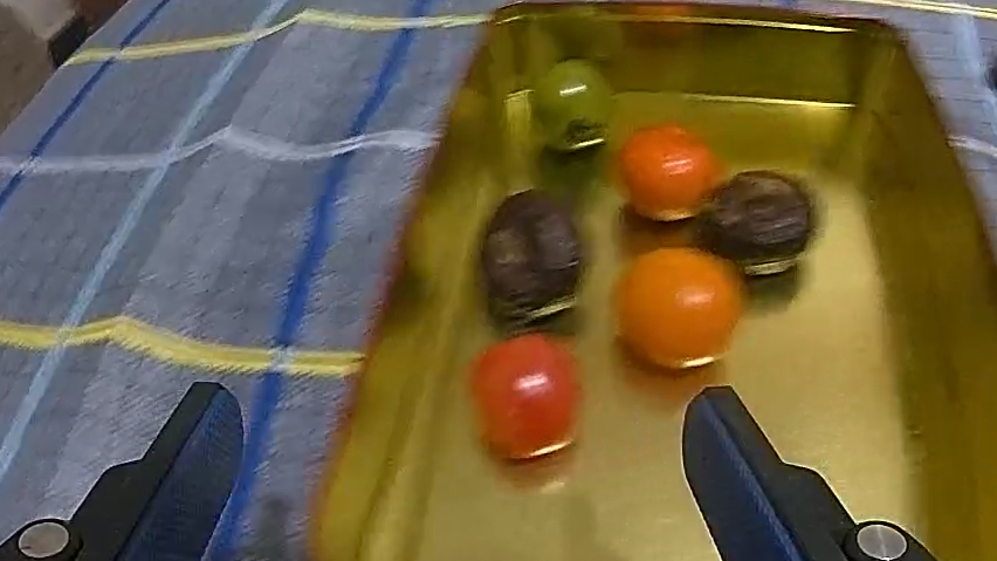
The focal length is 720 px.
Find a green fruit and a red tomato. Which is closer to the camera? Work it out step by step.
Green fruit: at (570, 98), depth ≈ 27.3 cm
Red tomato: at (524, 383), depth ≈ 18.9 cm
Depths: 18.9 < 27.3
Answer: red tomato
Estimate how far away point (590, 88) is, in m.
0.274
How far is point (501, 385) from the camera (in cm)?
19.1
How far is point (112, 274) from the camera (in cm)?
27.7
